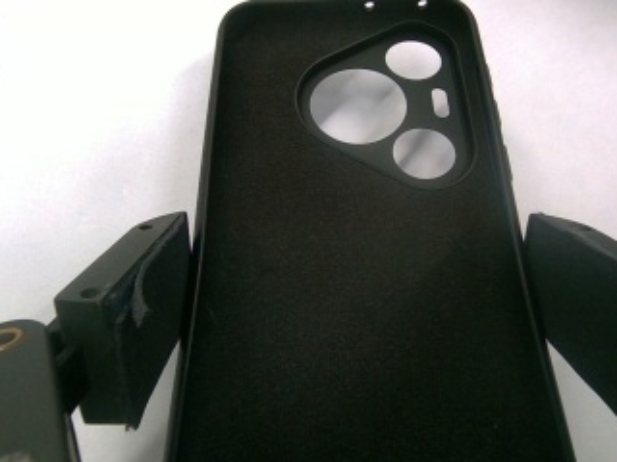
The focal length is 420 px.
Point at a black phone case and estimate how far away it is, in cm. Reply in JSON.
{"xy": [365, 353], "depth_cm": 8.1}
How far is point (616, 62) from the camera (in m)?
0.16
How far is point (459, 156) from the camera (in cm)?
10.1
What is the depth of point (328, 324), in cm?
8.4
